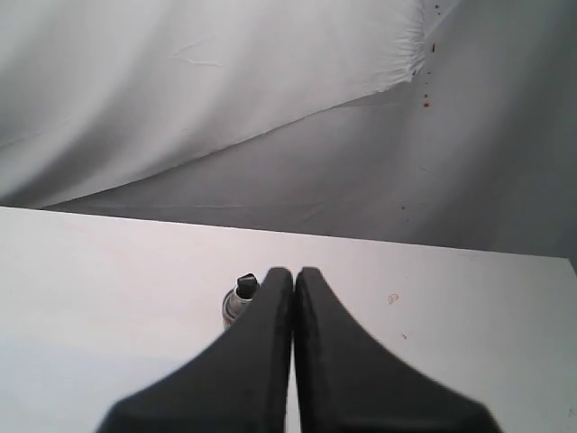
Prompt: Tell me the distance between the camera and the point at (486, 363). [mm]
Response: 558 millimeters

Prompt: Tell me the distance between the camera and the point at (357, 218). [mm]
Response: 1105 millimeters

Prompt: Tell me the distance between the camera and the point at (253, 336). [mm]
Response: 87 millimeters

Prompt: Tell me the distance between the camera and the point at (62, 295). [mm]
Response: 674 millimeters

Prompt: Tell me the distance between the camera and the point at (350, 138). [mm]
Response: 982 millimeters

Prompt: Tell me the distance between the camera and the point at (181, 182). [mm]
Response: 1113 millimeters

Prompt: distance from camera to the point at (355, 248) (mm)?
Response: 752 millimeters

